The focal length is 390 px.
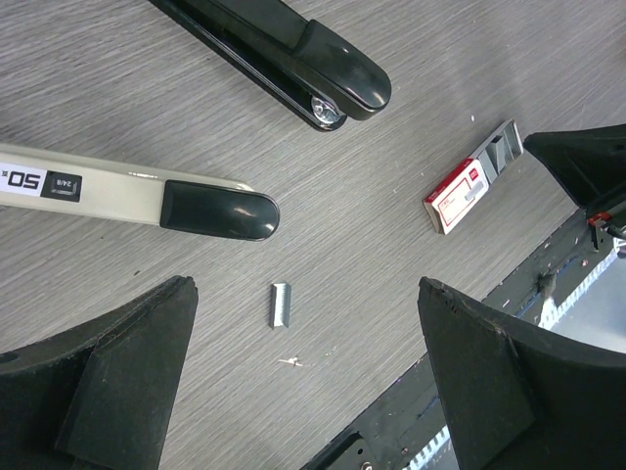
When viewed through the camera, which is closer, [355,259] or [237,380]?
[237,380]

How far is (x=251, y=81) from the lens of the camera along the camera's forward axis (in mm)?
256

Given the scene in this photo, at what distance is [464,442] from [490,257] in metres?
0.349

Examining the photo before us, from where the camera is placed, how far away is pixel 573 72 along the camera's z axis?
433 millimetres

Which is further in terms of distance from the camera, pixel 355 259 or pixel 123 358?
pixel 355 259

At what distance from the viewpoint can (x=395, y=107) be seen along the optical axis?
31.8cm

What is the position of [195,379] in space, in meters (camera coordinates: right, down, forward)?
(-0.086, 0.102, 0.275)

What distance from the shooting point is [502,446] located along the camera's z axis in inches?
3.37

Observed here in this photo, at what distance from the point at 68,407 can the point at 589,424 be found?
0.296 feet

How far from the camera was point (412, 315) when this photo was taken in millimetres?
375

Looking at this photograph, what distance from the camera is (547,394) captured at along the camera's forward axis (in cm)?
6.9

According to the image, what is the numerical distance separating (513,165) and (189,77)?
0.339 m

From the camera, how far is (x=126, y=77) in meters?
0.220

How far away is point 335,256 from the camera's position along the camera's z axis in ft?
1.038

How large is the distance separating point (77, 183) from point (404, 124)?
249 millimetres

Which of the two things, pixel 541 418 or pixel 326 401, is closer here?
pixel 541 418

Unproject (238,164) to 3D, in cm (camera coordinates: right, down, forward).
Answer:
(-5.2, -4.9, 26.2)

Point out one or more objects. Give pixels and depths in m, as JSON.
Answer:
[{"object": "tiny pale scrap", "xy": [290, 361], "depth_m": 0.314}, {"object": "black stapler", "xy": [294, 54], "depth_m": 0.208}, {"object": "red-and-white staple box", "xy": [469, 189], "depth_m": 0.364}]
